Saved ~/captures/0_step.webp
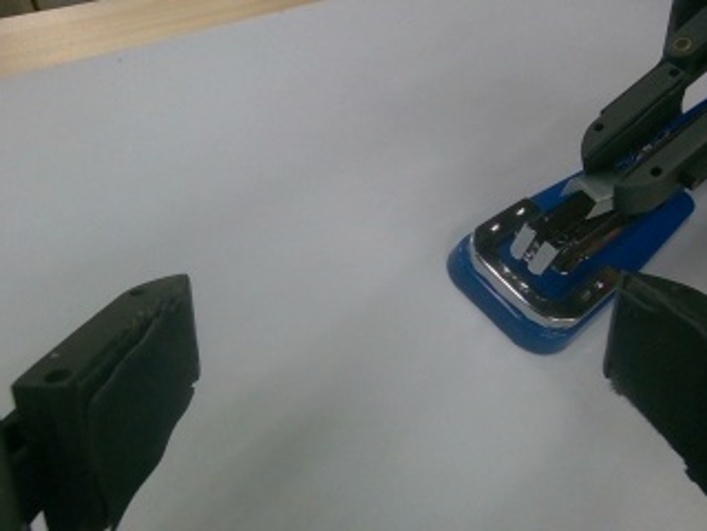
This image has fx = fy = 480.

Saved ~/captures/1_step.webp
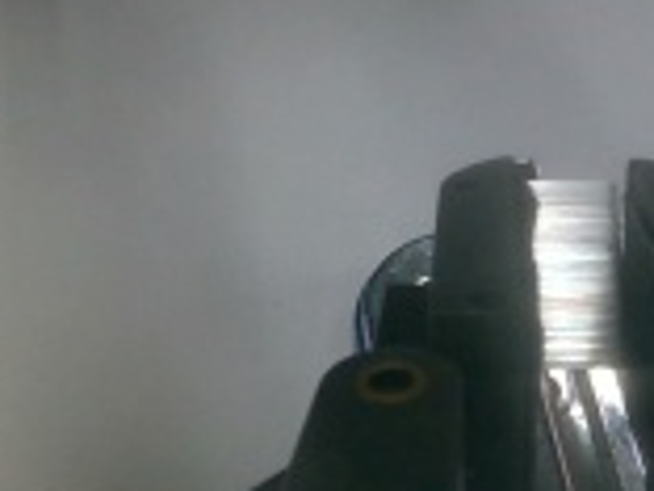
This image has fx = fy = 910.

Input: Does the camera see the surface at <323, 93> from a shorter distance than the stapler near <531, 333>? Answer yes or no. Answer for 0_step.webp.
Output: No
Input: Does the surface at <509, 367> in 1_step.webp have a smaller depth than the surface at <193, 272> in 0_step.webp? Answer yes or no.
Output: Yes
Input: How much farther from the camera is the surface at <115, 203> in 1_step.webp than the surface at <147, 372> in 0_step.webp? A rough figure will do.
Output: 13 centimetres
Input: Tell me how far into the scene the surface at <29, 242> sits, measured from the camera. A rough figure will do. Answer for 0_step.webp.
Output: 18 centimetres
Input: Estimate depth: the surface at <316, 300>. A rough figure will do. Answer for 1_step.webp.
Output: 19 centimetres
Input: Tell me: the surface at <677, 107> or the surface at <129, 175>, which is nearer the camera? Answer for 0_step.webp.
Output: The surface at <677, 107>
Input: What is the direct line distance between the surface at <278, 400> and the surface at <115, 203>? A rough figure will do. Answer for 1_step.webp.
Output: 6 centimetres
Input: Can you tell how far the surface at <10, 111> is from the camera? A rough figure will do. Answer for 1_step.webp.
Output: 23 centimetres
